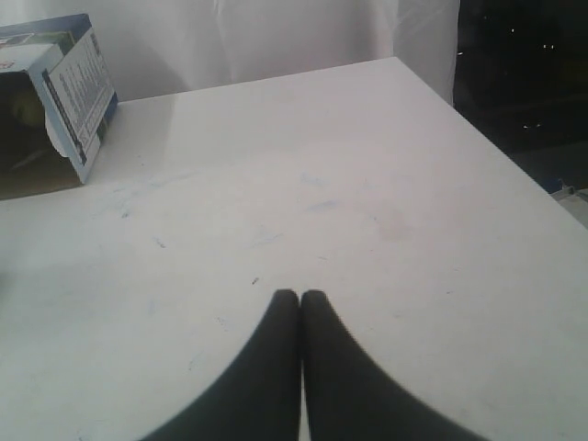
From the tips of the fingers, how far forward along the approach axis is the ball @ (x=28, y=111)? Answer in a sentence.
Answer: Along where the gripper points, the separation between its tips and the ball @ (x=28, y=111) is 34.8 cm.
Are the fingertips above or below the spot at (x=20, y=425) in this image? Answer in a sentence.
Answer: The fingertips appear above the spot at (x=20, y=425) in the image.
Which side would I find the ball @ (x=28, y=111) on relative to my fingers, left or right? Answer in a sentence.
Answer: To line up with the ball @ (x=28, y=111), the gripper must shift left.
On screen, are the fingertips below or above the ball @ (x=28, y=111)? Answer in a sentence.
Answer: The fingertips appear below the ball @ (x=28, y=111) in the photo.
